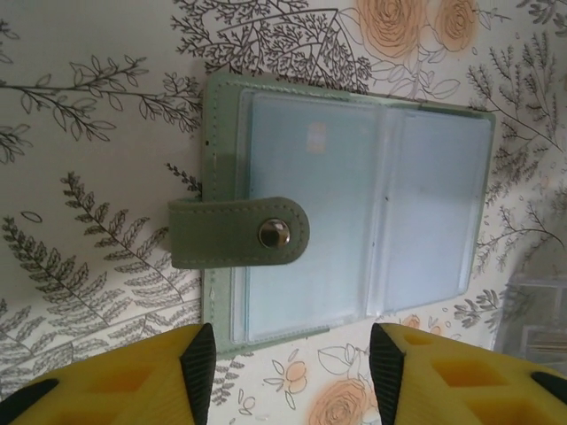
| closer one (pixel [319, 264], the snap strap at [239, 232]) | snap strap at [239, 232] |
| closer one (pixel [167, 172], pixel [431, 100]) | pixel [167, 172] |
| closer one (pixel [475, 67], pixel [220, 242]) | pixel [220, 242] |
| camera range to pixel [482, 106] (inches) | 7.3 |
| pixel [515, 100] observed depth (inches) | 7.8 |
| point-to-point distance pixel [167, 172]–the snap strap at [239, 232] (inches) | 1.2 |
